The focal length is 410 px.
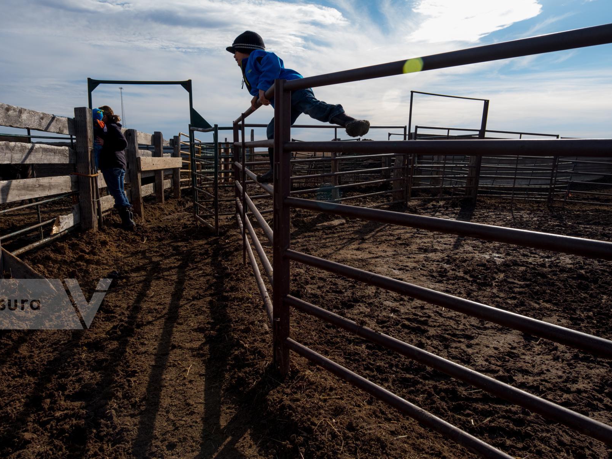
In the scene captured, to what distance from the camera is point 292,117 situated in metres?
3.15

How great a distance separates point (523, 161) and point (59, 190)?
14.2 metres

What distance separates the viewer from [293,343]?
2.10 meters

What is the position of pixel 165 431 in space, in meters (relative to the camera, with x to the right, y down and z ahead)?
(-0.68, 0.97, 1.95)

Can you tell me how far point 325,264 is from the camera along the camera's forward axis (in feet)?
5.89

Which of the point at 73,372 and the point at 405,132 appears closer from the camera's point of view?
the point at 73,372

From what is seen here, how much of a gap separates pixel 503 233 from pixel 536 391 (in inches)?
62.5

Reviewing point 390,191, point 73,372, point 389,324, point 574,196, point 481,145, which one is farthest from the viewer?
point 574,196

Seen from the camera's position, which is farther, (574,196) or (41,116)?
(574,196)

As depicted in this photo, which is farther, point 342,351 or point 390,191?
point 390,191

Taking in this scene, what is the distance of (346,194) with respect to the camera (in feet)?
35.3

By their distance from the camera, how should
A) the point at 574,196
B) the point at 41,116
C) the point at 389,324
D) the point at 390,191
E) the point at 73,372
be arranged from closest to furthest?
1. the point at 73,372
2. the point at 389,324
3. the point at 41,116
4. the point at 390,191
5. the point at 574,196

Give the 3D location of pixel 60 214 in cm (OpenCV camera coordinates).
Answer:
(-430, -27, 713)

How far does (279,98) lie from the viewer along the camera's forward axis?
1890mm

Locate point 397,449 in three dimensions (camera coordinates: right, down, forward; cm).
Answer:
(39, 93, 172)

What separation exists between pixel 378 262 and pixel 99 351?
303 cm

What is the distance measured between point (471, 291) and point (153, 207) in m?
6.36

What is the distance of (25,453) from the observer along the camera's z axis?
1.81 metres

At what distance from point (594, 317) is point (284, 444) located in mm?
2800

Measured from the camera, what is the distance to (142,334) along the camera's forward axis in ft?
9.78

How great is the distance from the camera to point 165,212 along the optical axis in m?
8.23

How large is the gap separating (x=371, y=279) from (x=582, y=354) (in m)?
1.99

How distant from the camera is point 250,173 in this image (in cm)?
342
